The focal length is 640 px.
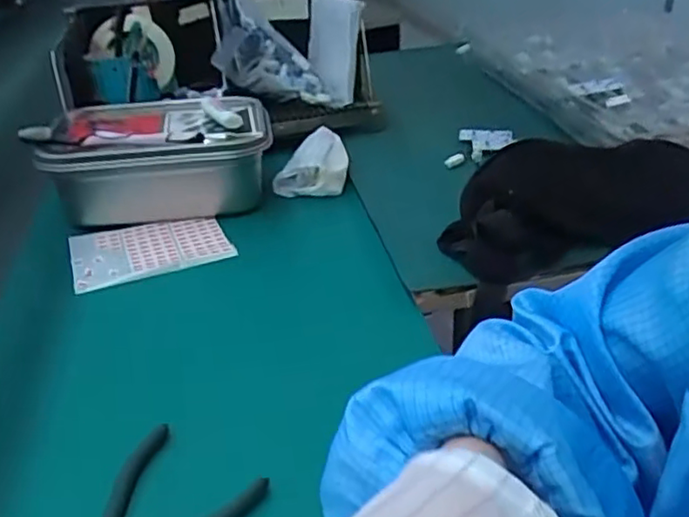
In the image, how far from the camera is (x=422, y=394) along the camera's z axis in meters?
0.24

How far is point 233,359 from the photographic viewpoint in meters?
0.78

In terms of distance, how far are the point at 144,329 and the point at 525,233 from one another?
444 millimetres

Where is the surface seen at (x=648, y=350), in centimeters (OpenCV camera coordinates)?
(14.6, 4.4, 30.8)

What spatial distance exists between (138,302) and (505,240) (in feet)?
1.35

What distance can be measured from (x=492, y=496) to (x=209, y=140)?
54.8cm

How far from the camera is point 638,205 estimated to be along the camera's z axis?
23.89 inches

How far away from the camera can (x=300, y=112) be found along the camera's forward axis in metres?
0.85

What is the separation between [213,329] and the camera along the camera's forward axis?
74.8cm

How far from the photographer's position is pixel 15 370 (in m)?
0.75

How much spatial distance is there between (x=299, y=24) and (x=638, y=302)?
0.81m

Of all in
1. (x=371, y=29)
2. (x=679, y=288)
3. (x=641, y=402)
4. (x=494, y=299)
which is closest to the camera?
(x=679, y=288)

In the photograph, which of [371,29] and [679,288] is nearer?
[679,288]

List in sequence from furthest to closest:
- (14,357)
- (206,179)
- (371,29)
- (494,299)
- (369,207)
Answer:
(371,29) > (369,207) > (14,357) > (206,179) > (494,299)

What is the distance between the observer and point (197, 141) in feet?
2.17

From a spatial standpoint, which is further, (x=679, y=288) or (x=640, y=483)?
(x=640, y=483)

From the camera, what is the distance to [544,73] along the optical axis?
0.88 metres

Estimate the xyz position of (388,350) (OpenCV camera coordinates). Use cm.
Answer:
(5.7, 11.7, 81.8)

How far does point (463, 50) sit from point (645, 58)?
31.4cm

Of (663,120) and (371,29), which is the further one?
(371,29)

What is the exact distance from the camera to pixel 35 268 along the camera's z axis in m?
0.71

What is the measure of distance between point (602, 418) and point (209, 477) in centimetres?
61.8

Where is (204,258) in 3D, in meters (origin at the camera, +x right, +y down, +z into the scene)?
(-0.139, 0.000, 0.629)
